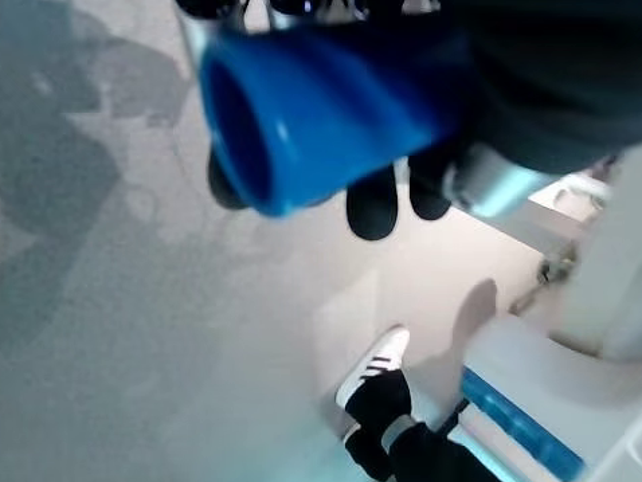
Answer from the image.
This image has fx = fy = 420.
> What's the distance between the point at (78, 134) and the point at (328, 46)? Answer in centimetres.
48.8 cm
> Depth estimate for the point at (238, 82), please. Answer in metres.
0.081 m
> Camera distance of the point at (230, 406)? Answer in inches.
34.6 in
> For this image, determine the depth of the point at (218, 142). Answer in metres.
0.093 m
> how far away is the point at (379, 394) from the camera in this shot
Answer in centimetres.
104.5 cm
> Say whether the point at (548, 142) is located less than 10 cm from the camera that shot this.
yes
